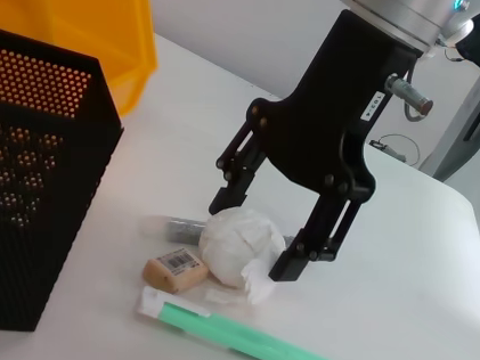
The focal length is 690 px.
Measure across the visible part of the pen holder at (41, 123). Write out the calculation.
Actual size ≈ 12.2 cm
Edges: (41, 42), (41, 313)
Size in pixels = 313 − 42 = 271 px
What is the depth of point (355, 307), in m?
0.464
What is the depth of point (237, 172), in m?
0.426
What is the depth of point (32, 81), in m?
0.329
